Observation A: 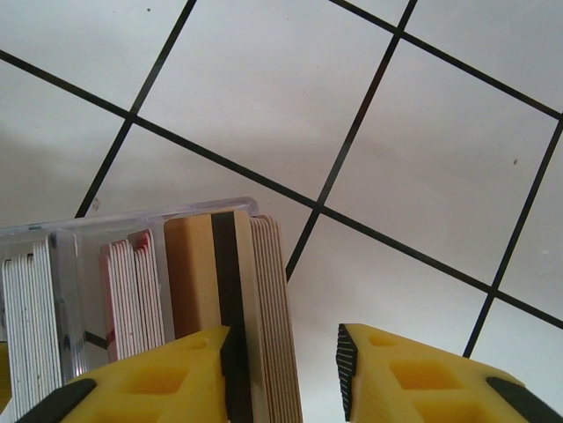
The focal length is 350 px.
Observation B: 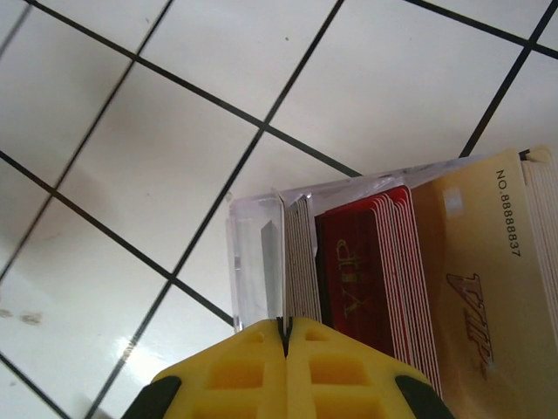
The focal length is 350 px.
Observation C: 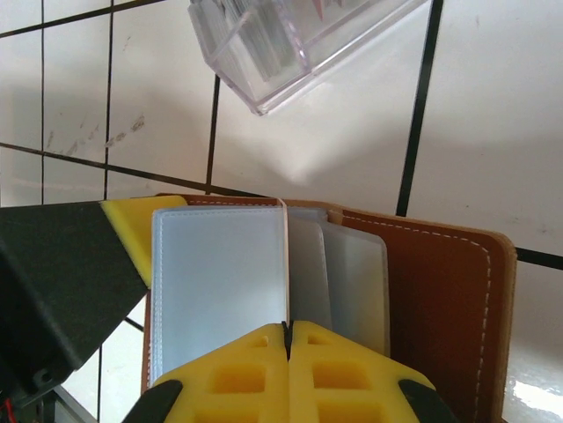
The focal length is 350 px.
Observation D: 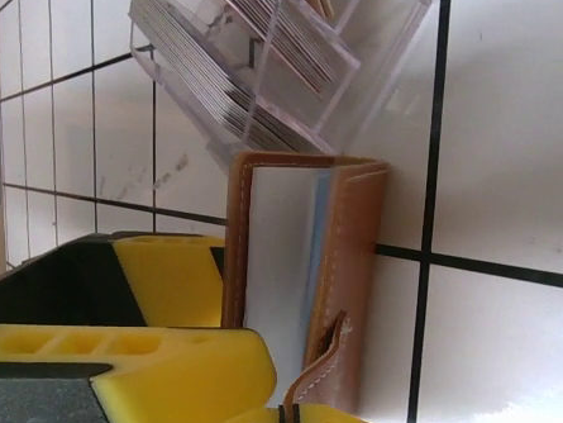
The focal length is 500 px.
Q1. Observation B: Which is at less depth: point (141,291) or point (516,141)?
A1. Point (516,141).

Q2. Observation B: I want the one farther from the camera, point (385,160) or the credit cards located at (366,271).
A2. Point (385,160).

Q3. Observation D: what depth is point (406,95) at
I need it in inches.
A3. 6.9 inches.

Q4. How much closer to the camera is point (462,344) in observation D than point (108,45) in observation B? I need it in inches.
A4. 2.4 inches.

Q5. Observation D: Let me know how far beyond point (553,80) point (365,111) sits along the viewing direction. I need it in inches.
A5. 2.0 inches.

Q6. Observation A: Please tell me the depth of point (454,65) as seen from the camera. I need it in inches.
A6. 7.1 inches.

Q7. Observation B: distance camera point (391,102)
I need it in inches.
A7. 7.1 inches.

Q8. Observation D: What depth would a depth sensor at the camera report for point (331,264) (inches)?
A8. 5.7 inches.

